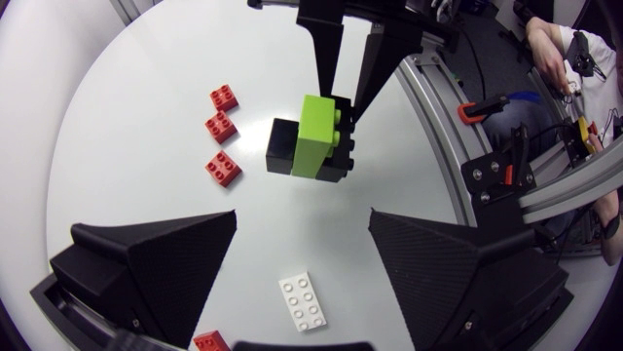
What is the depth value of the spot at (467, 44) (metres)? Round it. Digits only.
1.32
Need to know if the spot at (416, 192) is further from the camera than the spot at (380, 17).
Yep
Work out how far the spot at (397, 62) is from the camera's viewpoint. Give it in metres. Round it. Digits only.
0.13
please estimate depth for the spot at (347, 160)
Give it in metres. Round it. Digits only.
0.15
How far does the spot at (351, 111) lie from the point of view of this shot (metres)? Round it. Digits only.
0.17
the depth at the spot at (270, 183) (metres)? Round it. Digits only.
0.26
